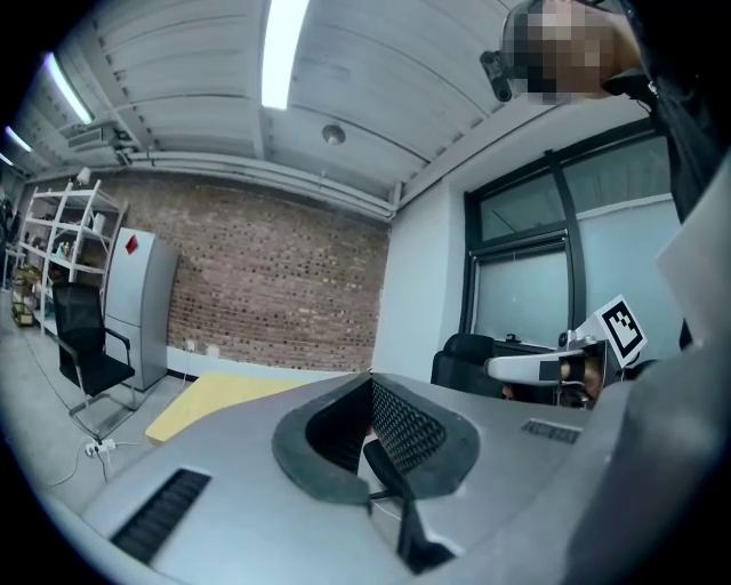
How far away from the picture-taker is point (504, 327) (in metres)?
1.10

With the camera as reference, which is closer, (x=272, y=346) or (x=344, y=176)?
(x=272, y=346)

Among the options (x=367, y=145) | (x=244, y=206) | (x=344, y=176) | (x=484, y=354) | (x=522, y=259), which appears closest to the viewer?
(x=484, y=354)

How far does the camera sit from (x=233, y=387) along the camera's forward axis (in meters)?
0.64

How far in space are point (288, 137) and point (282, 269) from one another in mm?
1479

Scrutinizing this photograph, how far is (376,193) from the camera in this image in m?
2.16

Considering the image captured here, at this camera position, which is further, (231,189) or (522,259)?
(231,189)

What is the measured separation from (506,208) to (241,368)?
3225 mm

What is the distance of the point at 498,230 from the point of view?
1.36 metres

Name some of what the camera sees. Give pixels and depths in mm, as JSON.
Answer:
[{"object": "yellow table", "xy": [230, 400], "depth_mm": 535}]

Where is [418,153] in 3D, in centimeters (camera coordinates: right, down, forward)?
(53.4, -140.4, 149.5)

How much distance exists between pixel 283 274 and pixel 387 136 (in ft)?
6.00

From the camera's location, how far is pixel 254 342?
1.69 meters

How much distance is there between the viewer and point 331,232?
6.931ft

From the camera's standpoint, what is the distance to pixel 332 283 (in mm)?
2091

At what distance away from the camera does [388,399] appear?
8.7 cm

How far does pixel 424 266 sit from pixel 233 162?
2.28 metres

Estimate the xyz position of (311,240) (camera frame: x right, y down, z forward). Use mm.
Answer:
(-683, -578, 2004)
